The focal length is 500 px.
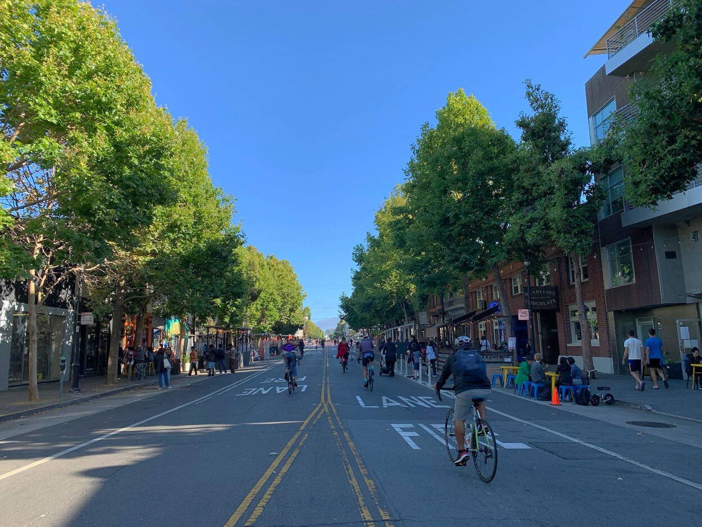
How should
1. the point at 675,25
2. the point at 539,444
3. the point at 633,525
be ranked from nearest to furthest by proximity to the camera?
1. the point at 633,525
2. the point at 539,444
3. the point at 675,25

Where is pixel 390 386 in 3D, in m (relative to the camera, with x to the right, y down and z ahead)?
(1.55, 4.88, 20.06)

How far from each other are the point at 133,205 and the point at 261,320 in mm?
53683

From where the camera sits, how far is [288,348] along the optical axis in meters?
17.7

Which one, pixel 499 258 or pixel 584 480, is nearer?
pixel 584 480

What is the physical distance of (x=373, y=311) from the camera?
2360 inches

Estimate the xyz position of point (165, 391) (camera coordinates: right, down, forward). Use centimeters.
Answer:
(-792, 547, 2158)

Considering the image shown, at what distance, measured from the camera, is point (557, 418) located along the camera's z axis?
11891 mm

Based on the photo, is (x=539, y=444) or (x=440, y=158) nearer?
(x=539, y=444)

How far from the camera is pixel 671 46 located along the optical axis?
58.4ft

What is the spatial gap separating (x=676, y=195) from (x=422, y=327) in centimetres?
4016

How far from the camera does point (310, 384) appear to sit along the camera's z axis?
70.6 feet

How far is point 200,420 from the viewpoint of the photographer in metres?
12.0

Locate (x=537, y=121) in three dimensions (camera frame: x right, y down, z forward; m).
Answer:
(7.68, -5.85, 20.73)

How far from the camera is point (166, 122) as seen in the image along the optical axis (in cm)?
2192

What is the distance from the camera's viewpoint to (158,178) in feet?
49.1

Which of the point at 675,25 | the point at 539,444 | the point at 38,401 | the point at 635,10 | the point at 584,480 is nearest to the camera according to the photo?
the point at 584,480

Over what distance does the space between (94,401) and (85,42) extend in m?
11.9

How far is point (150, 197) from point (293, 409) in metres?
7.49

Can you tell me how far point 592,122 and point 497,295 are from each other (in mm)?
17583

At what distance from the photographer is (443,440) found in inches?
352

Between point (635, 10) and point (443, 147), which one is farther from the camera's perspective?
point (443, 147)

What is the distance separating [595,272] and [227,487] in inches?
919
